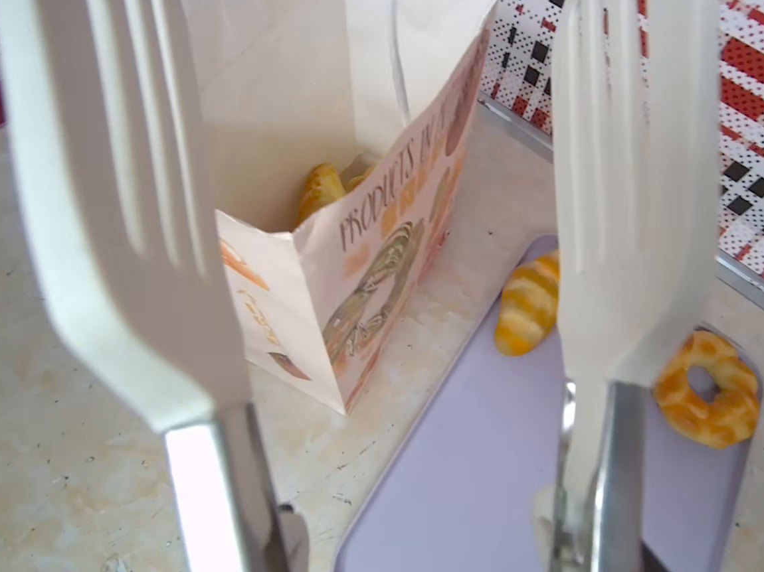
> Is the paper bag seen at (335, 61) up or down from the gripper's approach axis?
Up
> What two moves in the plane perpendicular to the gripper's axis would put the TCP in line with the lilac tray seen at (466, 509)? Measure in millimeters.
Right: 28 millimeters, down: 238 millimeters
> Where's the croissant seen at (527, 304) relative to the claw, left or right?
Right
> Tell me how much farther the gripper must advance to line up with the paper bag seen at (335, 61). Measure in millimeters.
Approx. 319 millimeters
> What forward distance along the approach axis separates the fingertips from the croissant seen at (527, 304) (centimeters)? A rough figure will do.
Approx. 30 centimeters
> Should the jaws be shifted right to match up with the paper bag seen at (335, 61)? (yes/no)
No
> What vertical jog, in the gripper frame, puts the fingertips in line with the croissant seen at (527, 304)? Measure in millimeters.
Down: 122 millimeters
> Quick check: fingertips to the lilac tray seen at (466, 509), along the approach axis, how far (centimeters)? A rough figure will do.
Approx. 19 centimeters
